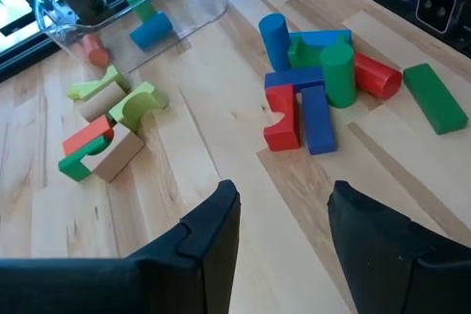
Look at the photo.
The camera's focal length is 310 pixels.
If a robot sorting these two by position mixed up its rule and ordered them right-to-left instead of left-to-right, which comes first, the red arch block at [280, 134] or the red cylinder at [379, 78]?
the red cylinder
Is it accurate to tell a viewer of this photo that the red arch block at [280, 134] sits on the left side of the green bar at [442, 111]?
yes
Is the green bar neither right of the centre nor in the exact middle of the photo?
no
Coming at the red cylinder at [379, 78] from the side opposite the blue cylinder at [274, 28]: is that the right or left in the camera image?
right
